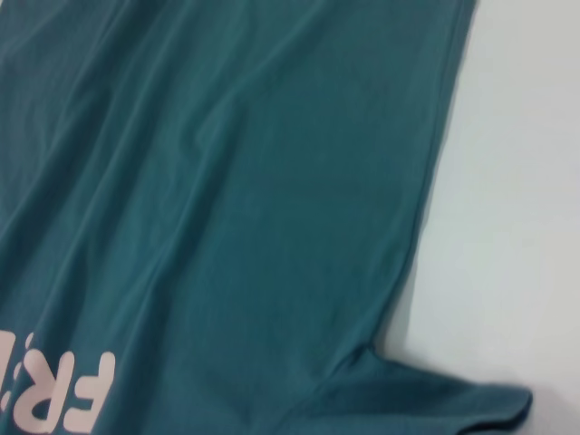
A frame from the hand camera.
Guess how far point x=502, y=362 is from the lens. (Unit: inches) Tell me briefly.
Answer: The camera is separated from point x=502, y=362 by 9.7 inches.
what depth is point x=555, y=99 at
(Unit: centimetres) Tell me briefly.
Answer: Point x=555, y=99 is at a depth of 27.9 centimetres.
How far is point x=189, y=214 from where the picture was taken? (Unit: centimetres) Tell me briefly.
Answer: The camera sees point x=189, y=214 at a depth of 35.4 centimetres.
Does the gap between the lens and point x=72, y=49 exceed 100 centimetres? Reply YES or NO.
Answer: NO
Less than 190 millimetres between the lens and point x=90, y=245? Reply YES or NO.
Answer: NO
